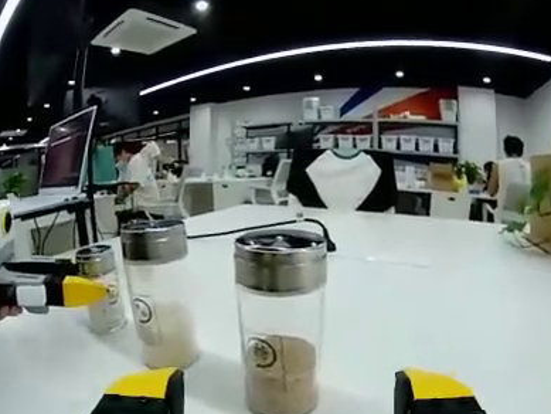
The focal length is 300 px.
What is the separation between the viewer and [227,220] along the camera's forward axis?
938mm

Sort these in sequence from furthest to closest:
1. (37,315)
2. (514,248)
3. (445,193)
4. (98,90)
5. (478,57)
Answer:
(478,57) → (445,193) → (98,90) → (514,248) → (37,315)

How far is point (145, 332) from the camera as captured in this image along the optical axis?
0.208 metres

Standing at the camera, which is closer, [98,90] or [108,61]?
[98,90]

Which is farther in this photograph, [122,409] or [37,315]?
[37,315]

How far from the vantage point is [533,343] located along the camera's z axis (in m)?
0.200

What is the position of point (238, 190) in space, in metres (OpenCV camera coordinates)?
(-0.460, -0.207, 3.724)

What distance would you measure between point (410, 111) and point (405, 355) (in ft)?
17.351

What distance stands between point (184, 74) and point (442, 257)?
4833 millimetres

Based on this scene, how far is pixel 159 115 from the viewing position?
5.759m

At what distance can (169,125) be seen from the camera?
18.646 ft

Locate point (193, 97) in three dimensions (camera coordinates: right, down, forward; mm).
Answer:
(-1693, -2290, 5738)

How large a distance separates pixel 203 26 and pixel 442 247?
11.969 ft

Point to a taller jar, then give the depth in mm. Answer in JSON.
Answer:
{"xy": [281, 322], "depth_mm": 153}

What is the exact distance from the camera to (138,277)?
0.202m

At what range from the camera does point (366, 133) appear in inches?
195.58

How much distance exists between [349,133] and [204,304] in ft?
16.910

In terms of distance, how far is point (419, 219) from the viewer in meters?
0.966
